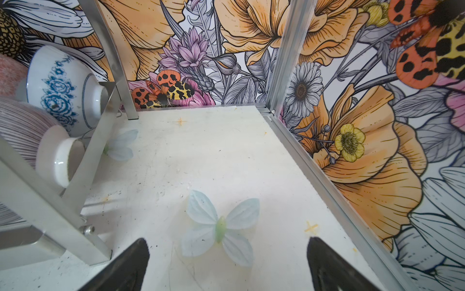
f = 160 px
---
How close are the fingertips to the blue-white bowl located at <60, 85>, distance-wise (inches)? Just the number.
10.1

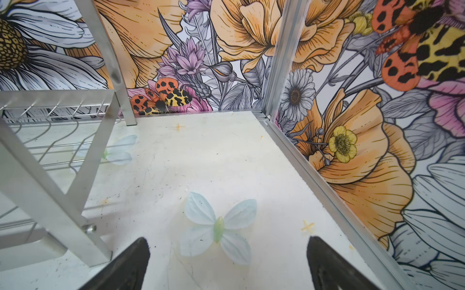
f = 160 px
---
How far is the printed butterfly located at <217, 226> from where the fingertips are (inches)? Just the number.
5.0

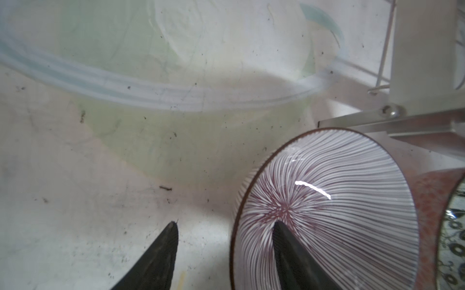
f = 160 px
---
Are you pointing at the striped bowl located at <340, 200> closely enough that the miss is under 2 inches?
No

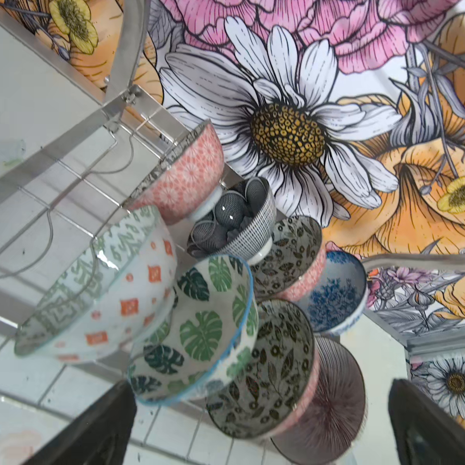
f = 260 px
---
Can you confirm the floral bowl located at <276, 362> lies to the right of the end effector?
Yes

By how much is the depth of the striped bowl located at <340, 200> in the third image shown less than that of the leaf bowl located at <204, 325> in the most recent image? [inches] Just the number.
5.4

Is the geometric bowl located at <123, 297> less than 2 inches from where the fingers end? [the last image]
No

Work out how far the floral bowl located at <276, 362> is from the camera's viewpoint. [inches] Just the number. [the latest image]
10.8

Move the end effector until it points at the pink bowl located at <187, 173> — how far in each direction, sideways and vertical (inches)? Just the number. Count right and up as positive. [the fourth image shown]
[-2.3, +1.6]

